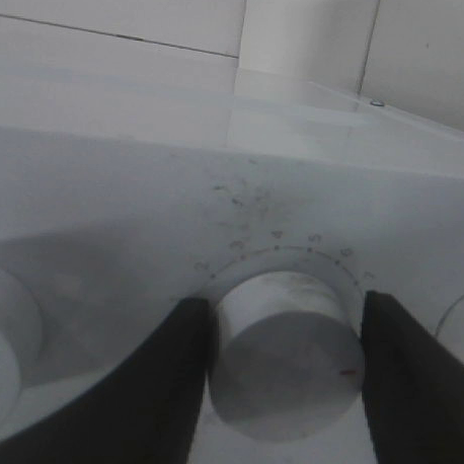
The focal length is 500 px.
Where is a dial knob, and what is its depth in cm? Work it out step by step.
Pixel: (286, 368)
Edges: (286, 271), (286, 441)
Apparent span = 441 − 271 = 170 px
Real span ≈ 3.8 cm
Depth = focal length × real span / apparent span = 500 × 3.8 / 170 = 11.2 cm
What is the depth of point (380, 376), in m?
0.101
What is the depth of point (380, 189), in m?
0.124
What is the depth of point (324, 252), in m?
0.125
